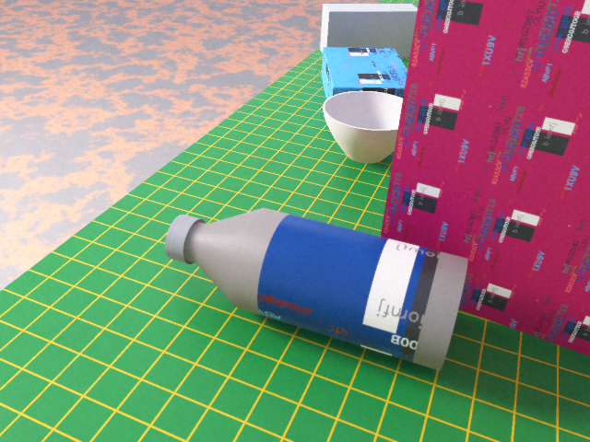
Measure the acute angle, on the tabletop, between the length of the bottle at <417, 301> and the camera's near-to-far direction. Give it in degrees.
70°
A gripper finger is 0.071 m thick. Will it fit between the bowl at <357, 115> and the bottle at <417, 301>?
yes
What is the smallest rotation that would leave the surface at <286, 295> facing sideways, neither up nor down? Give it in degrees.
15°
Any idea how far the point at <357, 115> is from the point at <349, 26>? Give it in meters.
0.251 m
